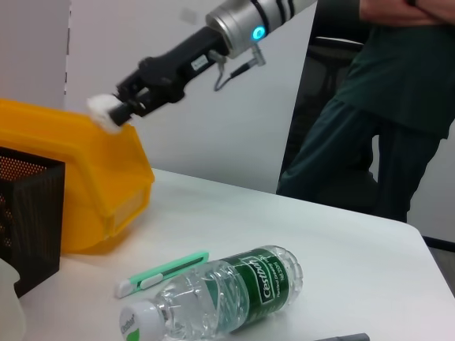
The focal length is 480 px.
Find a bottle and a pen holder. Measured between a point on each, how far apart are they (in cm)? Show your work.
Bottle: pixel (225, 294), depth ≈ 38.1 cm
Pen holder: pixel (15, 187), depth ≈ 37.3 cm
Offset across the image ≈ 18.2 cm
Depth offset = 38.1 - 37.3 = 0.8 cm
Distance = √(offset across the image² + depth offset²) = √(18.2² + 0.8²) = 18.2 cm
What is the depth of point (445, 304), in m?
0.53
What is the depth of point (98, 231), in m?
0.48
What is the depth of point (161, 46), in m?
0.81
